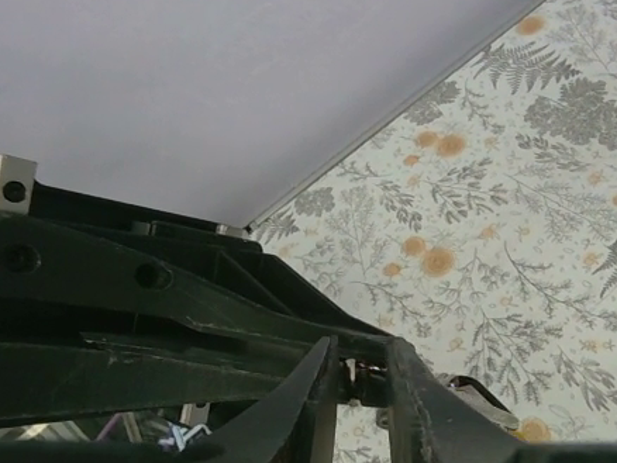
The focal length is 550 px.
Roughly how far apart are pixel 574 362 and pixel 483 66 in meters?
0.464

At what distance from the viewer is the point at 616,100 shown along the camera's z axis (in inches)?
25.20

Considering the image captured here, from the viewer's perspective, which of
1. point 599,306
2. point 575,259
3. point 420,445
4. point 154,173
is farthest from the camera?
point 154,173

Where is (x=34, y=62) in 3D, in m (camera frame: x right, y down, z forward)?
(-0.294, -0.181, 0.643)

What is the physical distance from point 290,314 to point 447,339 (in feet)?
1.362

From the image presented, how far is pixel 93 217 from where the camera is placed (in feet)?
0.634

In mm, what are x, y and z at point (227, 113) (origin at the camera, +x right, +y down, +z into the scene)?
(-106, -157, 769)

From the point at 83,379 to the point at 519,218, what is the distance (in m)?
0.543

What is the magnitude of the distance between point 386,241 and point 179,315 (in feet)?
1.742

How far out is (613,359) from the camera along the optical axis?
46.8 centimetres

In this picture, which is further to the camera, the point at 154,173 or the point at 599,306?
the point at 154,173

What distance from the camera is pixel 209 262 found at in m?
0.196

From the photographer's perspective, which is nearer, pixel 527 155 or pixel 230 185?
pixel 527 155

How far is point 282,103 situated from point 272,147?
0.218 ft

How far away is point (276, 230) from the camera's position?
0.777 meters

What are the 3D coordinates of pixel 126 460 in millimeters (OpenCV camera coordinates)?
(-11, 14, 34)

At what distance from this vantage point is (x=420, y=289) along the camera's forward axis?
610 millimetres

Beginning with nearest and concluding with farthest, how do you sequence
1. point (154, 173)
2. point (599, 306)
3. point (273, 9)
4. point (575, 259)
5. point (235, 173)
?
1. point (599, 306)
2. point (575, 259)
3. point (273, 9)
4. point (154, 173)
5. point (235, 173)

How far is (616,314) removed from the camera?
49.1cm

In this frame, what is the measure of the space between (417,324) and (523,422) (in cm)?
15.5

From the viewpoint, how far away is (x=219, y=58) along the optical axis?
0.725 meters

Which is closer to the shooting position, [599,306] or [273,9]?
[599,306]

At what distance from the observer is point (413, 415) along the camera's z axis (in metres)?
0.087
